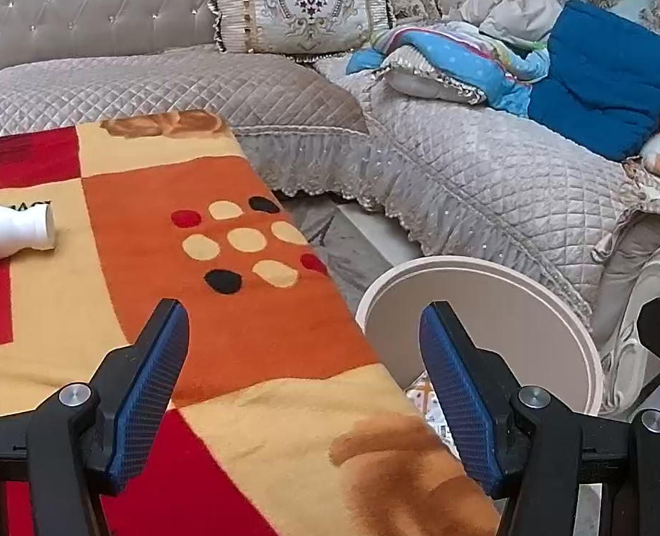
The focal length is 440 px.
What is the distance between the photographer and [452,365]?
0.10 meters

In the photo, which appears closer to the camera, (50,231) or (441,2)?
(50,231)

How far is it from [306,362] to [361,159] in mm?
1073

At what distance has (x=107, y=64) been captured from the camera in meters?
1.17

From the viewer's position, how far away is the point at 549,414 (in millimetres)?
78

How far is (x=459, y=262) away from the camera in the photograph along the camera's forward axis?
1.631 ft

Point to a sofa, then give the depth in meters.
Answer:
(180, 92), 1.044 meters

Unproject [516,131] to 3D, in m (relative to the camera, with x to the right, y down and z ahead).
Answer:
(0.434, -0.300, 0.927)

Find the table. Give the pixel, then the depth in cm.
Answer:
(238, 417), 24.3 cm

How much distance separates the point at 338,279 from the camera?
111.5 cm

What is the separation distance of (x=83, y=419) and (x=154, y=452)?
16.7cm

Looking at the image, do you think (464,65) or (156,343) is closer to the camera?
(156,343)

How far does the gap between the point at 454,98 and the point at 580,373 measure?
83.1 cm

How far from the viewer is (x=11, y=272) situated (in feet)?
0.99

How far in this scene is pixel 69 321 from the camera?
278 mm

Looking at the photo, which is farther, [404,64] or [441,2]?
[441,2]

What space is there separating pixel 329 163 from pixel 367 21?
0.65 metres

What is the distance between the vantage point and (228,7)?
4.296 feet

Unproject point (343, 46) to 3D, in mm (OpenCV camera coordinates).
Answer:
(58, -806, 1486)
